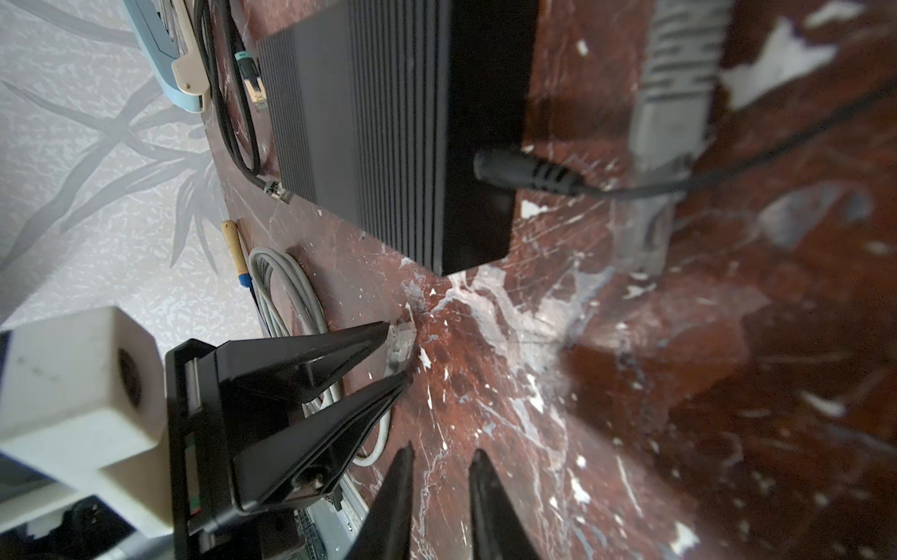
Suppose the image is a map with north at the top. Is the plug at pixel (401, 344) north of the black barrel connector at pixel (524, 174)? No.
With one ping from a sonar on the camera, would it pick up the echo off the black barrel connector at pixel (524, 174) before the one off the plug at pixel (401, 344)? Yes.
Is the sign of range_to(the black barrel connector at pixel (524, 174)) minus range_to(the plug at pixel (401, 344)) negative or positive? Negative.
